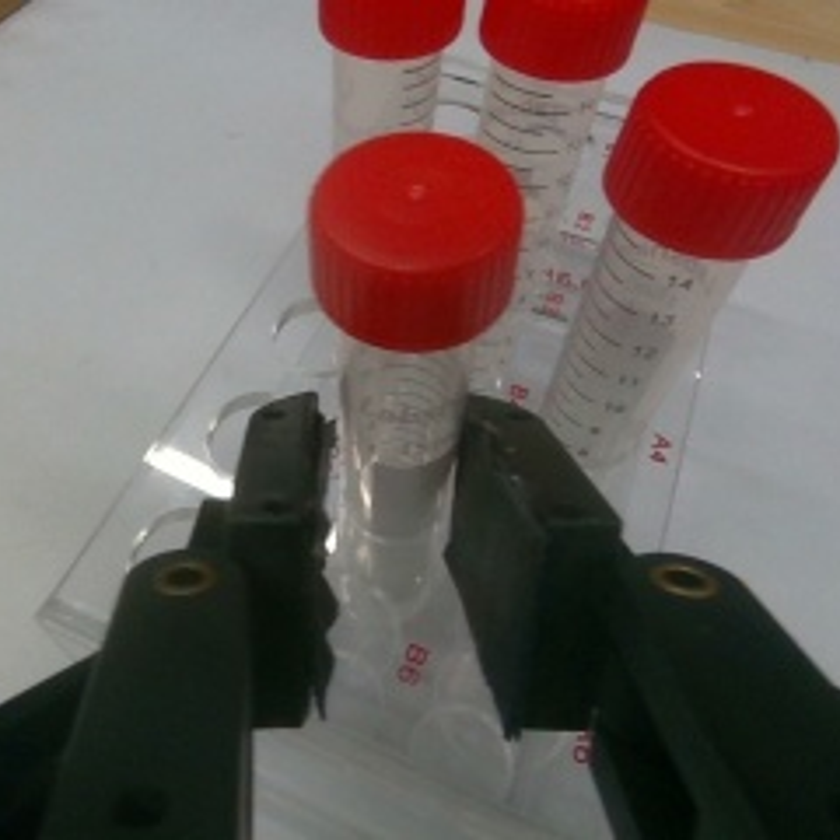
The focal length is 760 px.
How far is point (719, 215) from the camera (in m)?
0.076
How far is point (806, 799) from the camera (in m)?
0.047
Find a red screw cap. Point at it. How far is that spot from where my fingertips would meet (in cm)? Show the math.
Where the fingertips would meet: pixel (374, 464), depth ≈ 11.2 cm
Red screw cap: pixel (558, 40), depth ≈ 9.6 cm
Forward = object depth - fingertip depth = 9.6 - 11.2 = -1.6 cm
Right of the fingertips ≈ 2.2 cm
Down from the fingertips ≈ -5.5 cm
Total distance = sqrt(forward^2 + right^2 + down^2) = sqrt((-1.6)^2 + 2.2^2 + (-5.5)^2) = 6.1 cm
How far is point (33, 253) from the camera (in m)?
0.251
